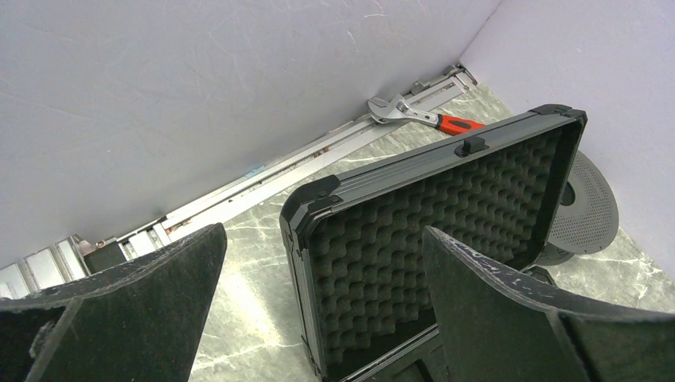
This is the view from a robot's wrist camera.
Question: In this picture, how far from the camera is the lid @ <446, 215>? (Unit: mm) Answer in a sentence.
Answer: Measured from the camera, the lid @ <446, 215> is 345 mm away.

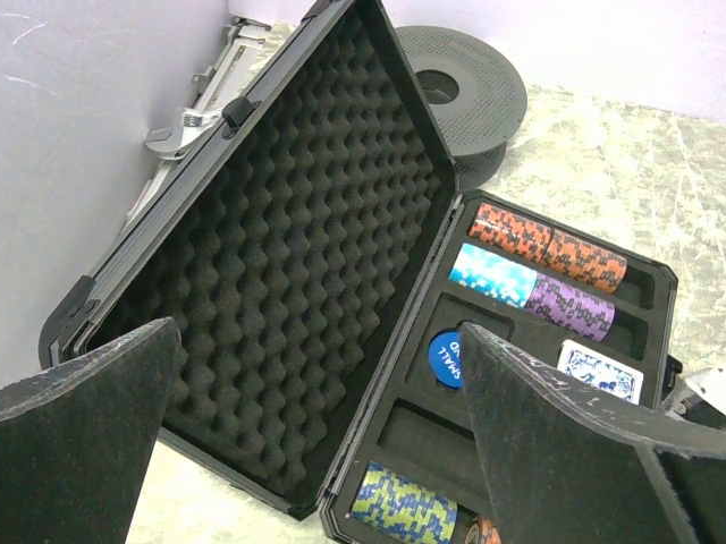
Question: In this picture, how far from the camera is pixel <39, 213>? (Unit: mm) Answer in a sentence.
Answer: Measured from the camera, pixel <39, 213> is 399 mm away.

